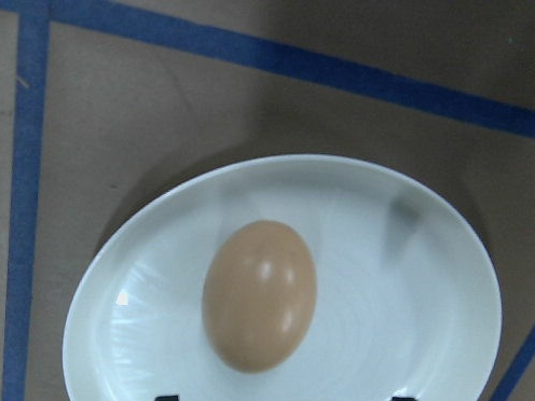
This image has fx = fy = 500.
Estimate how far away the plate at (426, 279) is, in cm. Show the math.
Actual size ≈ 18.5 cm
Edge pixels: (63, 356), (501, 312)
Size in pixels = √((501 − 63)² + (356 − 312)²) = 440 px
Depth = focal length × actual size / size in pixels = 500 × 18.5 / 440 = 21.0 cm
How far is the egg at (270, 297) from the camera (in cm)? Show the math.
Actual size ≈ 4.8 cm
Edge pixels: (203, 297), (315, 297)
Size in pixels = 315 − 203 = 112 px
Depth = focal length × actual size / size in pixels = 500 × 4.8 / 112 = 21.4 cm
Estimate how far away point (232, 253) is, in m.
0.202
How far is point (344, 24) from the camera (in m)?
0.173
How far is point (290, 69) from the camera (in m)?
0.178
